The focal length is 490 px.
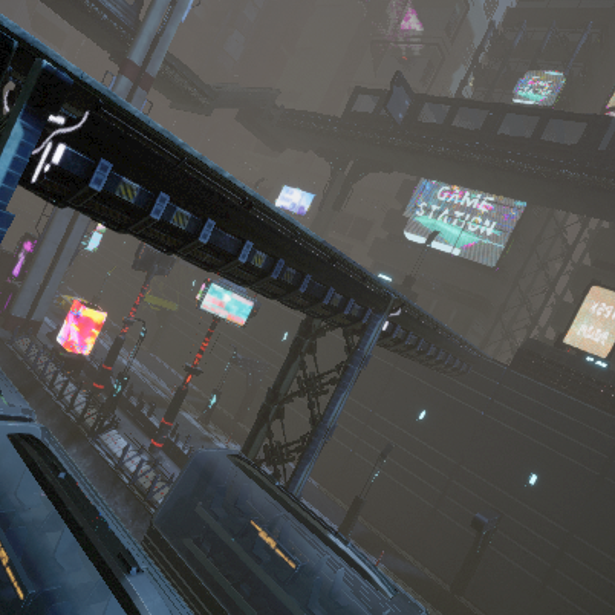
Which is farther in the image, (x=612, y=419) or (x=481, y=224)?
(x=481, y=224)

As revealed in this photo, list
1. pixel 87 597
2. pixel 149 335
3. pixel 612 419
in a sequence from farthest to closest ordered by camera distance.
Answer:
pixel 149 335
pixel 612 419
pixel 87 597

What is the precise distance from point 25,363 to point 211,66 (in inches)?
2186

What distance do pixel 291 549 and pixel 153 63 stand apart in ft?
100

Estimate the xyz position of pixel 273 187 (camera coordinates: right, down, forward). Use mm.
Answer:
(-4431, -15126, 61774)

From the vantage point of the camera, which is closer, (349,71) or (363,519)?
(363,519)

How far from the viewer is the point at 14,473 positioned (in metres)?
11.8

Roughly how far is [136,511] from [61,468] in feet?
37.6

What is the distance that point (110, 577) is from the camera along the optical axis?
25.5 feet

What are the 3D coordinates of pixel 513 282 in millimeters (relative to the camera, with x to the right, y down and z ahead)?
(16254, -1999, 39544)

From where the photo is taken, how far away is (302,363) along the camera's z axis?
19.1 metres

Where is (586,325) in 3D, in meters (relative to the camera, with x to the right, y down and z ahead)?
(19.82, 1.26, 35.66)

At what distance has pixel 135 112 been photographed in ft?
26.0

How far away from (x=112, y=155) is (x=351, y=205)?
1870 inches

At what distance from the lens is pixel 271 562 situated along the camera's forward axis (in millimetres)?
14391

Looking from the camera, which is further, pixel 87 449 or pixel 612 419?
pixel 612 419

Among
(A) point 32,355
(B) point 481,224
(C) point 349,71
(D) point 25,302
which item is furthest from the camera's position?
(C) point 349,71

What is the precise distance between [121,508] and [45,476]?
11856 millimetres

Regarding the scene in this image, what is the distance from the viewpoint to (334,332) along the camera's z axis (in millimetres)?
34105

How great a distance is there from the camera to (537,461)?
25.8 meters

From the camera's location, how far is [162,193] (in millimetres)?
9472

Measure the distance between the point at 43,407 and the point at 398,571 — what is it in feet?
66.2

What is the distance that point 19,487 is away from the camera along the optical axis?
10.9m
